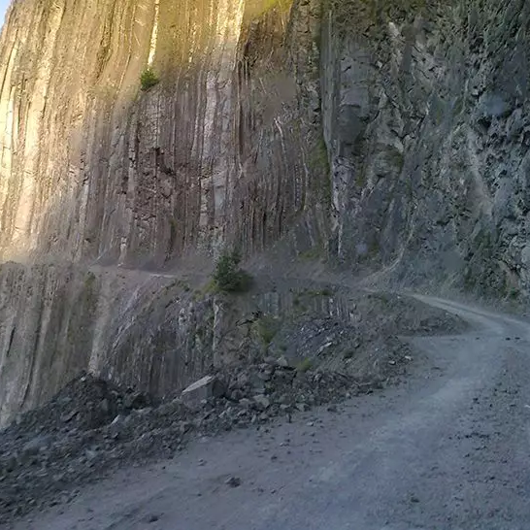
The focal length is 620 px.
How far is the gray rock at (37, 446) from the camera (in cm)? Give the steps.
Opposite edges: (24, 451), (51, 438)
Actual size ~ 38.5 cm
Apparent size = sqrt((51 - 24)**2 + (451 - 438)**2) = 30 px
Distance = focal length * actual size / apparent size = 620 * 38.5 / 30 = 795.7 cm
